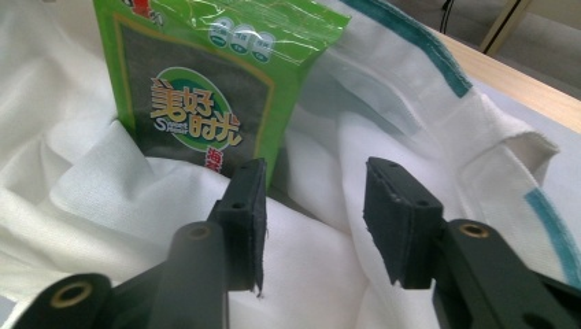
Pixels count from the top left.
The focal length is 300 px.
**What's the z-distance of the point at (x=422, y=45) from the camera?
Options: 0.257 m | 0.138 m | 0.074 m | 0.039 m**
0.138 m

**Distance of the point at (x=97, y=172) from the lens?
Options: 0.357 m | 0.101 m | 0.234 m | 0.153 m**
0.153 m

**What is the distance between the camera and the point at (x=337, y=298)?
Options: 0.377 m | 0.151 m | 0.238 m | 0.596 m**
0.151 m

**What depth does the camera see the point at (x=451, y=133) at?
Options: 0.051 m | 0.082 m | 0.032 m | 0.131 m**
0.131 m

